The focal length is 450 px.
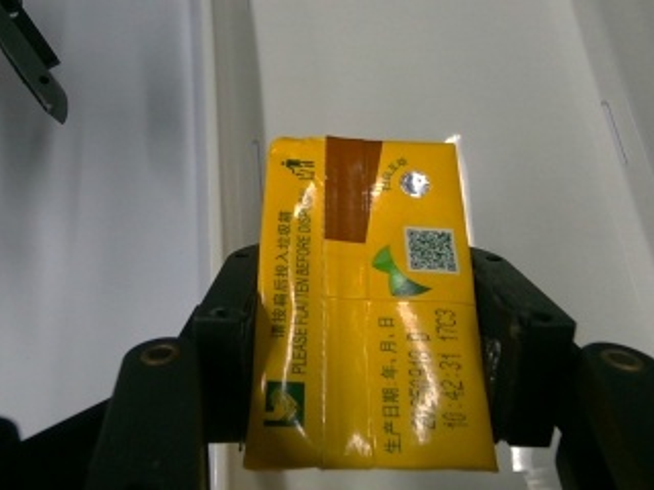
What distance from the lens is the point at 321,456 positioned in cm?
7.2

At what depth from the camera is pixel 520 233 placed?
0.690 feet

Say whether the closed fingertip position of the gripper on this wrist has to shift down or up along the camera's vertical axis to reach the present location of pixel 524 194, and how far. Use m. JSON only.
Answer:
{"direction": "up", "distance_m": 0.031}

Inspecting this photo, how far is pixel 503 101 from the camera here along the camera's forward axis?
0.749 ft

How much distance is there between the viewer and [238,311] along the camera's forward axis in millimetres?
73

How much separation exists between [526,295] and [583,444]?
0.079 feet

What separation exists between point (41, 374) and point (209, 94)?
0.147 meters

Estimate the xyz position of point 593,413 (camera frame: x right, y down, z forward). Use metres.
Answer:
(0.036, 0.023, 0.061)

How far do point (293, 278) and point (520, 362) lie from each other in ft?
0.134

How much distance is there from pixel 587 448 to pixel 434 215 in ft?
0.151

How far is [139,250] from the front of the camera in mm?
214

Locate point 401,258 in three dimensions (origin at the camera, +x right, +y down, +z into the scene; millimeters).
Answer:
(14, 3, 85)

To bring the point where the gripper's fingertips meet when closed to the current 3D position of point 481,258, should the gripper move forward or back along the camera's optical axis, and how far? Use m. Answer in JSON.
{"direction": "back", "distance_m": 0.019}

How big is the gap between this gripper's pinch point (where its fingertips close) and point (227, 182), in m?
0.094

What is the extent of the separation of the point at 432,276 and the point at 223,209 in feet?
0.373

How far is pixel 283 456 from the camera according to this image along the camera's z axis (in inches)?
2.84

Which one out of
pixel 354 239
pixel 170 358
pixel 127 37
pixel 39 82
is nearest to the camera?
pixel 170 358

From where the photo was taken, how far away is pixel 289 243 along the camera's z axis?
3.36 inches

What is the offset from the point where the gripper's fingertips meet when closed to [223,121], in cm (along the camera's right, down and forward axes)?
(-5.2, -6.1, 8.1)

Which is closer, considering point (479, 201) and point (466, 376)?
point (466, 376)

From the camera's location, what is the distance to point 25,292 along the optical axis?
0.209 m

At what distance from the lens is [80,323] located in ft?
0.670

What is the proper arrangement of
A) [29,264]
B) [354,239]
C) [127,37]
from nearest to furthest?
1. [354,239]
2. [29,264]
3. [127,37]

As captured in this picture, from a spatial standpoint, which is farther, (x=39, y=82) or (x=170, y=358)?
(x=39, y=82)

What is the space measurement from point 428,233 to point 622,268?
0.164m

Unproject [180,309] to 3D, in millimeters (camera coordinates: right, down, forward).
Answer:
(-68, 30, 205)

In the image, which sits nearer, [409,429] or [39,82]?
[409,429]
